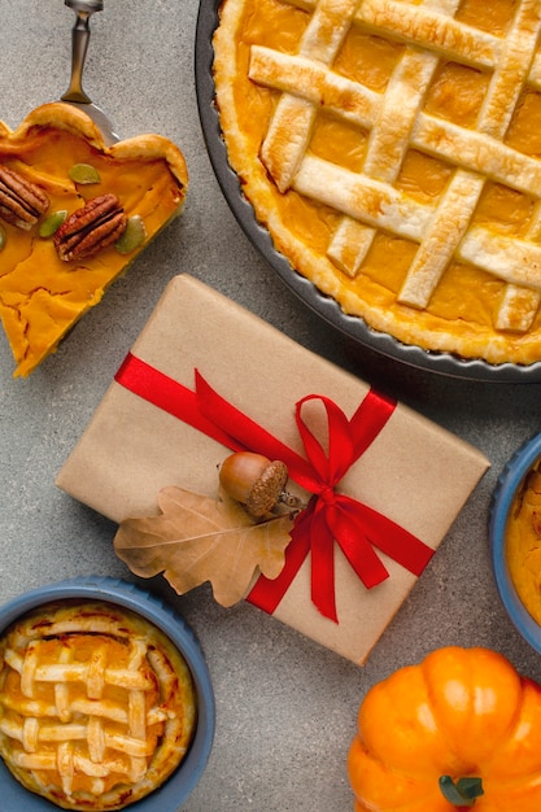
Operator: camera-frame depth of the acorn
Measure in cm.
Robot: approx. 50.1 cm
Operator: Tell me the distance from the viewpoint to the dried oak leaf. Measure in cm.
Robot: approx. 51.4 cm
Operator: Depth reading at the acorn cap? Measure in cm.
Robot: approx. 50.2 cm
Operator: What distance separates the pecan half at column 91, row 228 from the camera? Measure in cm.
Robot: approx. 52.4 cm
